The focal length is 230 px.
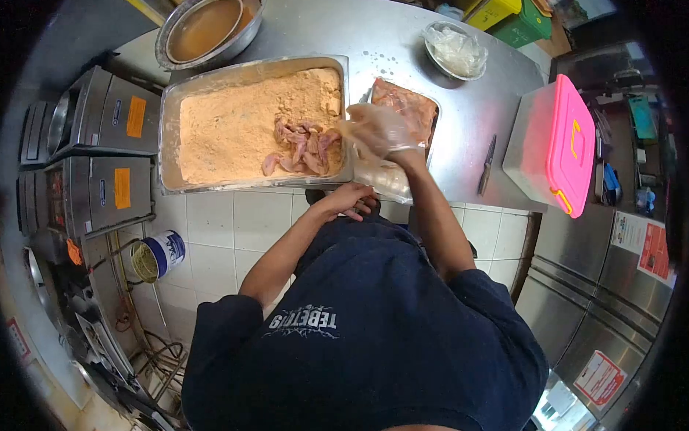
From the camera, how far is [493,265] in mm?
1563

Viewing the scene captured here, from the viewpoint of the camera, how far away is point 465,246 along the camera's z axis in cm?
35.5

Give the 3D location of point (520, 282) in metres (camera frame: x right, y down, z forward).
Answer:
(1.503, 0.556, 1.434)

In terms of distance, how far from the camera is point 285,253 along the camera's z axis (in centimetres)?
41.7

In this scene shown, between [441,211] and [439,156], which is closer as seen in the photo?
[441,211]

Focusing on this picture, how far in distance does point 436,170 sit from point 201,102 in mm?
745

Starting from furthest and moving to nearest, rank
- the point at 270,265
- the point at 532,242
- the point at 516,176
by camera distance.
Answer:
the point at 532,242, the point at 516,176, the point at 270,265

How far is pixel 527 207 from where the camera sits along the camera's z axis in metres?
0.660

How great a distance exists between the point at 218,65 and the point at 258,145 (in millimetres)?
341

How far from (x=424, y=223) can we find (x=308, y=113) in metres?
0.394

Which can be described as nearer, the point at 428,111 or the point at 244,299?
the point at 244,299

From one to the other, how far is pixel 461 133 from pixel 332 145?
40.9 cm

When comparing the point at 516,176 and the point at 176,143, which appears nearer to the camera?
the point at 176,143

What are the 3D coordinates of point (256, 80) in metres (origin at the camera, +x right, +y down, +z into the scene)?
(-0.240, -0.376, 0.513)

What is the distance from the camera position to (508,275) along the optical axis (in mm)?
1588

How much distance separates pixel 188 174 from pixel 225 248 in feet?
3.174

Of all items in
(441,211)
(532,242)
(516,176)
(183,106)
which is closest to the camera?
(441,211)

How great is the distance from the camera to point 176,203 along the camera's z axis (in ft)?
4.295

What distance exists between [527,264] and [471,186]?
4.830 ft

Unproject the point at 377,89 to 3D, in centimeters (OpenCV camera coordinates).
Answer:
(8.7, -32.0, 51.2)

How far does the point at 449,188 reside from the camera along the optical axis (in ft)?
2.109

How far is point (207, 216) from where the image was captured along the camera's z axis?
4.433 ft

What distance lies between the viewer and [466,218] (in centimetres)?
150.1
